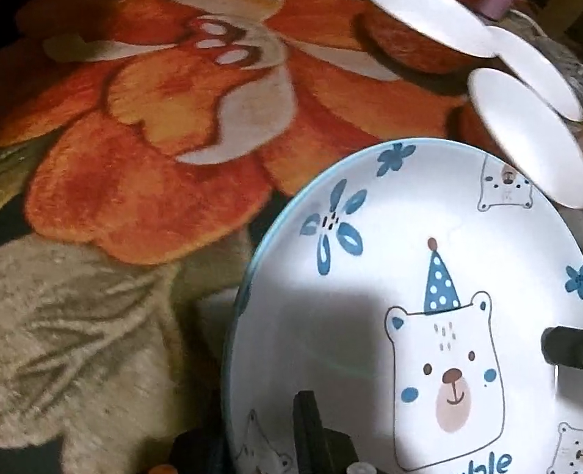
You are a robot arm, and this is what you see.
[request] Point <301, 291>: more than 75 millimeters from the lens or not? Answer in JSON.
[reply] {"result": true}
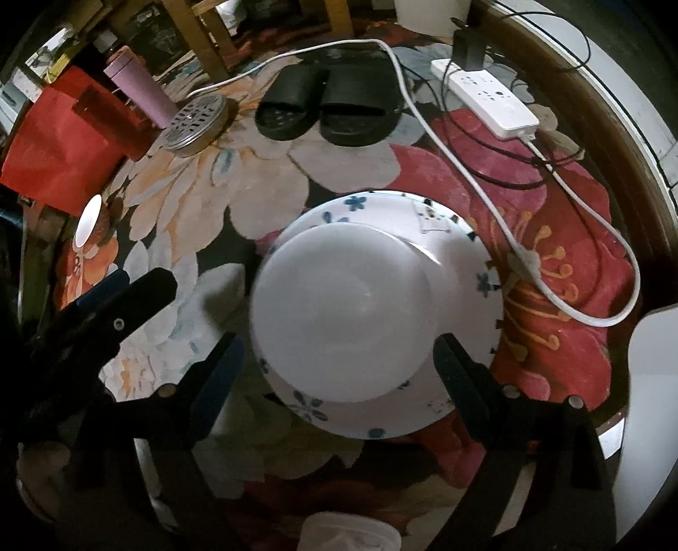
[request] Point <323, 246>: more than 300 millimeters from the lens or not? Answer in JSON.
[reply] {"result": false}
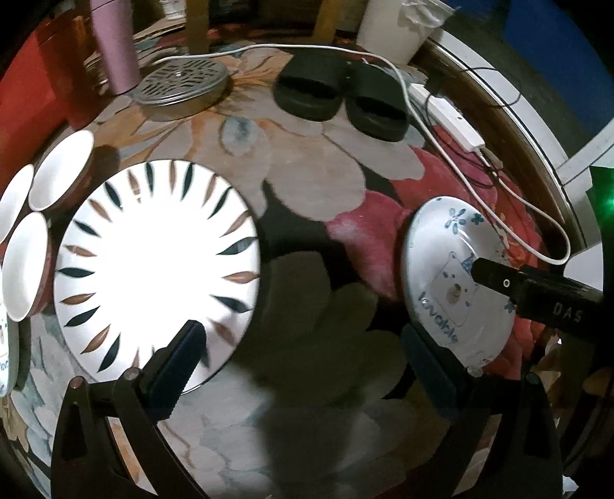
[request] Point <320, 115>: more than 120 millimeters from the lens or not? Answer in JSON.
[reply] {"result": true}
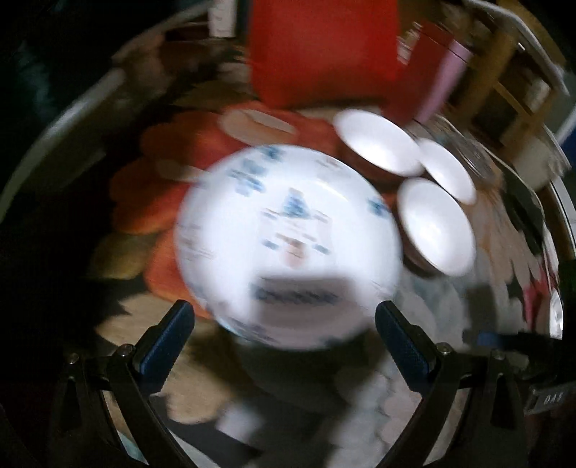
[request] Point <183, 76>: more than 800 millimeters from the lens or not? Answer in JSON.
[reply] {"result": false}
